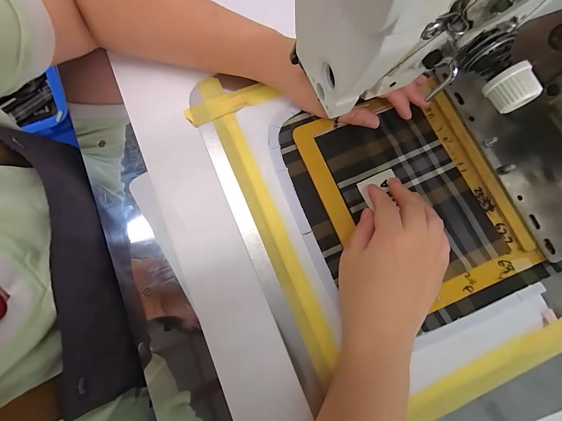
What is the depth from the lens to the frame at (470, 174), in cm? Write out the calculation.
Edge pixels: (323, 119), (437, 310)
True size across the view ≈ 22.1 cm
Size in pixels = √((437 − 323)² + (310 − 119)²) = 222 px
Focal length ≈ 260 px
Depth = focal length × true size ÷ size in pixels = 260 × 22.1 ÷ 222 = 25.9 cm
